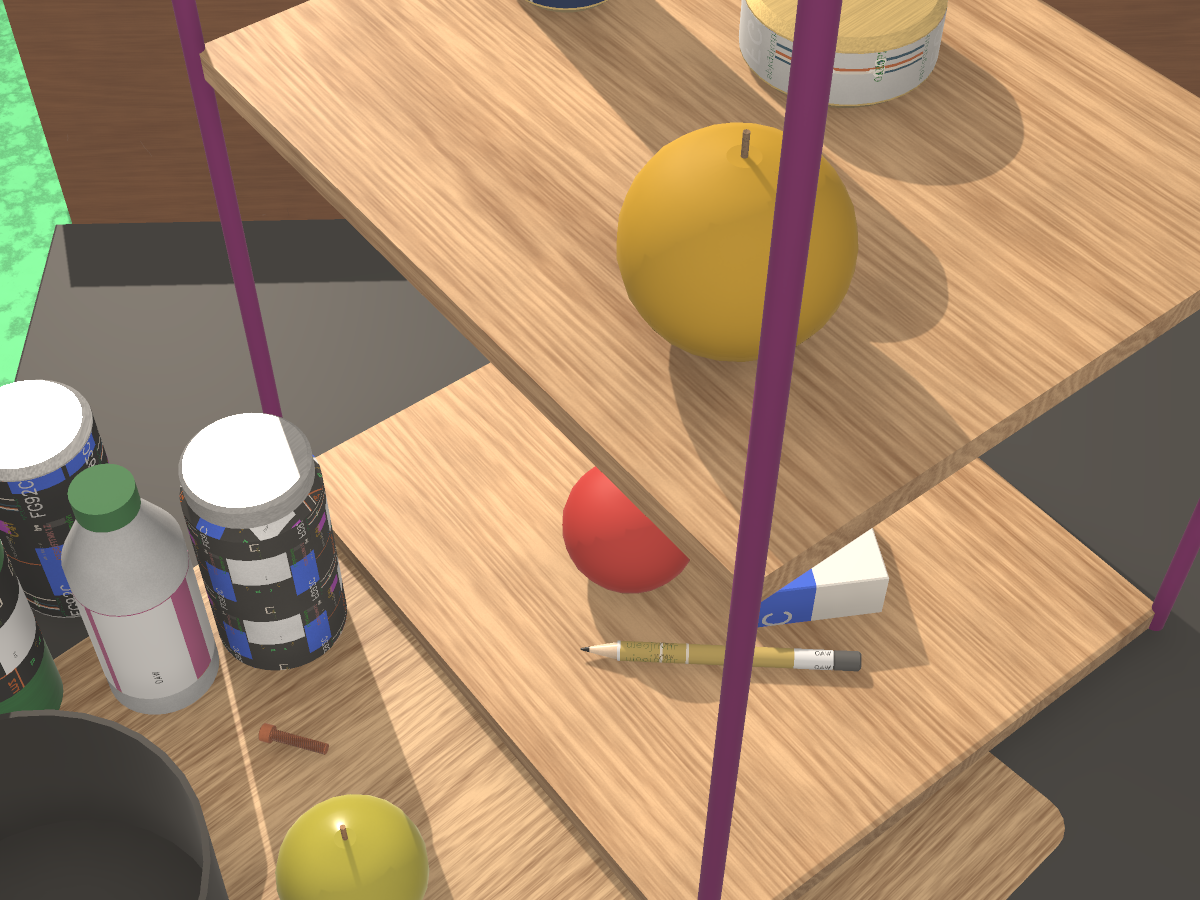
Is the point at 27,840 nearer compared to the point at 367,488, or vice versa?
the point at 27,840

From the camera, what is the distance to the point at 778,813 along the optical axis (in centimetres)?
79.9

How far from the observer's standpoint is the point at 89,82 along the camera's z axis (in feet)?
3.528

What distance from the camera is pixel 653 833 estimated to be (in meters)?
0.792

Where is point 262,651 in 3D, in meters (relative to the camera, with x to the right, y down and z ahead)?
(-0.171, 0.102, 0.847)

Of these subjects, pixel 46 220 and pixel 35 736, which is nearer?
pixel 35 736

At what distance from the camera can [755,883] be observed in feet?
2.545

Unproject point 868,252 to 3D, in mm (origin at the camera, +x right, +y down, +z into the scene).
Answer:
(102, -75, 636)

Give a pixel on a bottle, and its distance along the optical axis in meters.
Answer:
(137, 594), 0.774 meters

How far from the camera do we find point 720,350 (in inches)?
22.32

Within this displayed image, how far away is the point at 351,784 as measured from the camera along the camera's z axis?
824 mm

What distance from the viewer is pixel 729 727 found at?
0.589m

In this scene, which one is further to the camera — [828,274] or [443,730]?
[443,730]

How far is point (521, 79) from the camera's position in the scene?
705 mm

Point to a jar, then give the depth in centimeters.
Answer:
(263,540), 77.9 centimeters

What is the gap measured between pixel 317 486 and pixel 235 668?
131mm

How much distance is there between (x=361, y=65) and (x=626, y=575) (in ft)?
0.945

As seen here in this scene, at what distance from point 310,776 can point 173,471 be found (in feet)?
0.724

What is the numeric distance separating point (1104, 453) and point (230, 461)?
1.642 feet
